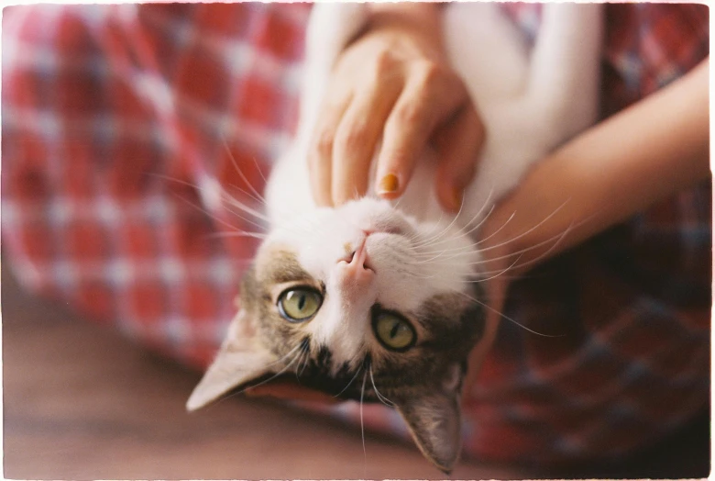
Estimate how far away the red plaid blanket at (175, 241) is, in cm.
44.3
